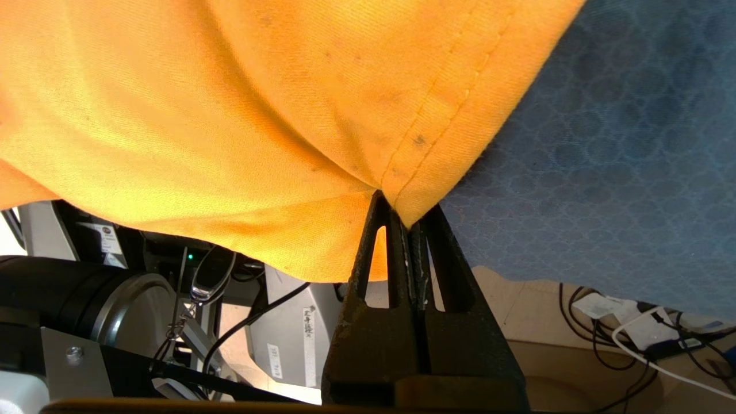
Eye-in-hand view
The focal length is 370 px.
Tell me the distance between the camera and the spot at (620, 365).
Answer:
About 100.4 cm.
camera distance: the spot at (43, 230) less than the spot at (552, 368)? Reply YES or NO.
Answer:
YES
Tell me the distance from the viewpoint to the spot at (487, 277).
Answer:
About 90.0 cm.
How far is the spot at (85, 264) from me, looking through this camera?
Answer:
Around 42.7 cm.
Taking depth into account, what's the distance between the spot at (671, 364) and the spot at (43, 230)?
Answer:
That's roughly 135.8 cm.
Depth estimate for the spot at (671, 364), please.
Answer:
The depth is 92.2 cm.
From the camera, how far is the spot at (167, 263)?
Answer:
65.8 cm, roughly.
